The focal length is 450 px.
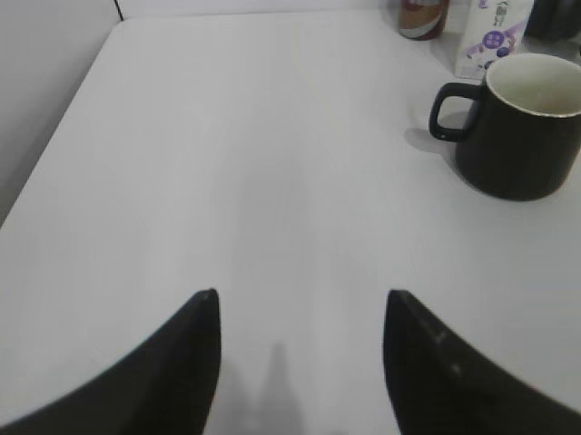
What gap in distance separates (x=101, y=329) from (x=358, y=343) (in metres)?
0.173

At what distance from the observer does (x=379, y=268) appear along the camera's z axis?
32.6 cm

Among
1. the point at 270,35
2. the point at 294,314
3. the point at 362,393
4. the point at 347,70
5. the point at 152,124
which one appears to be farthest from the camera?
the point at 270,35

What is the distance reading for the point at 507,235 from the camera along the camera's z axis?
0.341m

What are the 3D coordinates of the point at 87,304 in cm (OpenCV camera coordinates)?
(-14.4, 7.2, 31.9)

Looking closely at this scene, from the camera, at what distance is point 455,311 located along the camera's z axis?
0.301 m

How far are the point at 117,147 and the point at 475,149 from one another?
32.3cm

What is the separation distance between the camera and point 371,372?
0.908ft

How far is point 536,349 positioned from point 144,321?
255mm

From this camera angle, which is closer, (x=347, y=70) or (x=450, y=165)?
(x=450, y=165)

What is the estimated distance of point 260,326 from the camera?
300 millimetres

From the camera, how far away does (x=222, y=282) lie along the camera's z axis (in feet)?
1.066

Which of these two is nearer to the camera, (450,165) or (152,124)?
(450,165)

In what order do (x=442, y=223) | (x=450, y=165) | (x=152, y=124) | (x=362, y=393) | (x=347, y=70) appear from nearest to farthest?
(x=362, y=393) < (x=442, y=223) < (x=450, y=165) < (x=152, y=124) < (x=347, y=70)

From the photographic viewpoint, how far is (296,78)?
49.7 centimetres

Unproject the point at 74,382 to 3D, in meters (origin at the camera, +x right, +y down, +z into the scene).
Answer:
(-0.135, 0.113, 0.282)

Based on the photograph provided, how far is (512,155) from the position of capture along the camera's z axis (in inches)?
13.21

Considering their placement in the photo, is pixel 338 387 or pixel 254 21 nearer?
pixel 338 387

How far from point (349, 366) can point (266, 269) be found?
9.1 cm

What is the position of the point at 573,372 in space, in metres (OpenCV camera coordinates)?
(0.170, 0.103, 0.270)

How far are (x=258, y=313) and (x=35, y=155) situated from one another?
1.070 ft

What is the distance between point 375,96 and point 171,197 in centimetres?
23.5

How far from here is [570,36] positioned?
1.665 ft
